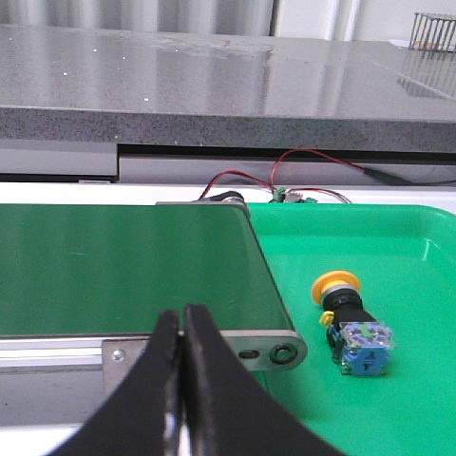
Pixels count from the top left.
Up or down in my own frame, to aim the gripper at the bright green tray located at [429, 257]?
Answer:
Down.
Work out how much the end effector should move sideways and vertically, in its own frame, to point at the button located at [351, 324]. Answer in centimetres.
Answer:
11.5 cm right, then 11.4 cm down.
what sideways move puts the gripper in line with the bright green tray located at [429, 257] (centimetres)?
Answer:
23.9 cm right.
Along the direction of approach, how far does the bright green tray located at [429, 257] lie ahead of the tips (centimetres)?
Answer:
32.1 cm.
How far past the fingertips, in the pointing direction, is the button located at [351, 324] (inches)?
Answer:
7.2 in.
